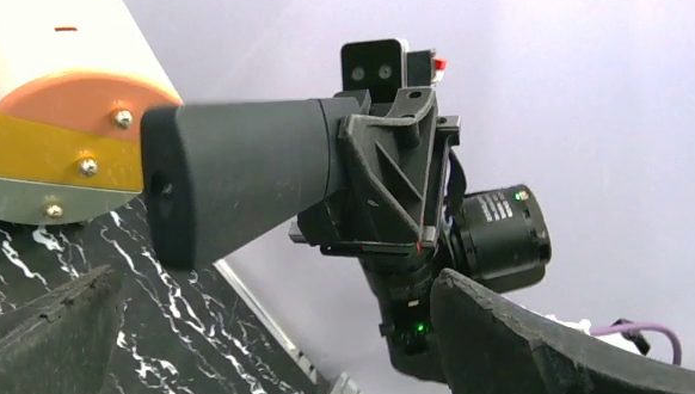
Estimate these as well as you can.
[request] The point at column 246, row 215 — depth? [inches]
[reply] ~5.1 inches.
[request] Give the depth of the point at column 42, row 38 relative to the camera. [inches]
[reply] ~17.7 inches.
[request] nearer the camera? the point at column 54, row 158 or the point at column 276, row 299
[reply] The point at column 54, row 158.
